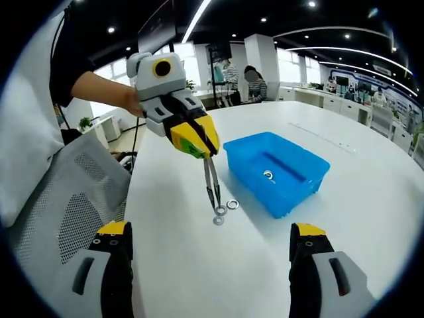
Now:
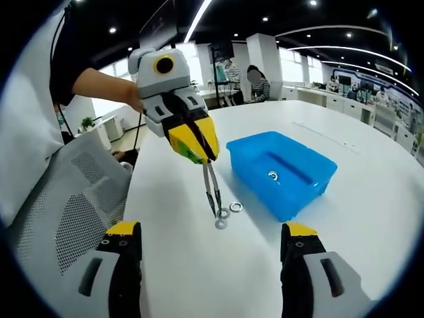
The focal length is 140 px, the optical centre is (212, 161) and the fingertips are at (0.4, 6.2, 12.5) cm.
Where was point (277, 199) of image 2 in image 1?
[272, 197]
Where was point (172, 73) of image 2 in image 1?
[170, 76]
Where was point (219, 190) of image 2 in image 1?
[219, 185]
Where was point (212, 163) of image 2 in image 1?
[214, 157]
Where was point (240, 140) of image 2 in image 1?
[236, 141]
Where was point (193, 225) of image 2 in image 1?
[192, 223]
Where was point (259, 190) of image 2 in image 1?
[255, 188]
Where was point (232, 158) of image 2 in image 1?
[229, 158]
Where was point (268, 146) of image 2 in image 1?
[264, 146]
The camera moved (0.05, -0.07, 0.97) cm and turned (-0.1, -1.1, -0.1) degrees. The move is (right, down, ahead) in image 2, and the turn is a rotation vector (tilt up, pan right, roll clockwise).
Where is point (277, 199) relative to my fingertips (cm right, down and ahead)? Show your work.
Same point in image 1: (272, 197)
Lens distortion: small
With the camera's turn undone = (272, 197) rotated by (0.1, 1.1, 0.1) degrees = (275, 197)
Shift in x = 275 - 277 = -2 px, too small to triangulate
Estimated depth: about 15.2 cm
Right of the camera: about 7.8 cm
Down from the camera: about 4.6 cm
Offset = (right, down, depth) - fingertips = (7.8, 4.6, 15.2) - (0.4, 6.2, 12.5) = (7.4, -1.6, 2.7) cm
Would the fingertips close on that exact spot? no
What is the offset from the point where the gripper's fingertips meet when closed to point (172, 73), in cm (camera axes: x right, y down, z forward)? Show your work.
Same point in image 1: (170, 76)
Lens distortion: too large to triangulate
Estimated depth: about 15.6 cm
Right of the camera: about -5.4 cm
Down from the camera: about -11.9 cm
Offset = (right, down, depth) - fingertips = (-5.4, -11.9, 15.6) - (0.4, 6.2, 12.5) = (-5.8, -18.1, 3.1) cm
Would the fingertips close on that exact spot? no
